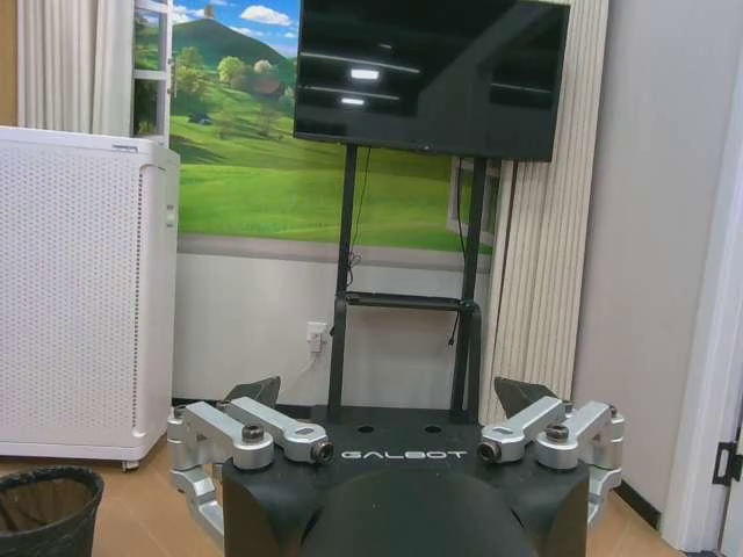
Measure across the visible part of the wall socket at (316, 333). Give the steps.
True size ≈ 13.3 cm
Endpoints: (316, 322), (316, 353)
Size in the image = 353 - 322 = 31 px
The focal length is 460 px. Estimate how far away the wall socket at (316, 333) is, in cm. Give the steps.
Depth = focal length * true size / size in the image = 460 * 13.3 / 31 = 197.4 cm
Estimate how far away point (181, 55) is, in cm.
179.5
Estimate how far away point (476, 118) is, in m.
1.651
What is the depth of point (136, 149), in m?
1.330
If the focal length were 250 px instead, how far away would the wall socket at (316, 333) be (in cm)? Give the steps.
Depth = focal length * true size / size in the image = 250 * 13.3 / 31 = 107.3 cm
